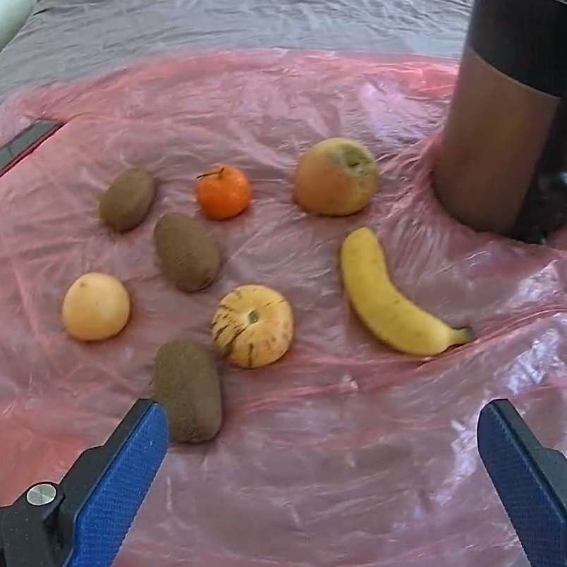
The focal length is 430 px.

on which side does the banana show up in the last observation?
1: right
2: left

1

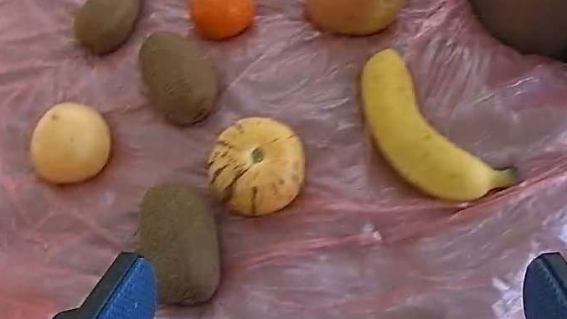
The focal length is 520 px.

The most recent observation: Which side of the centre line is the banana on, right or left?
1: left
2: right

2

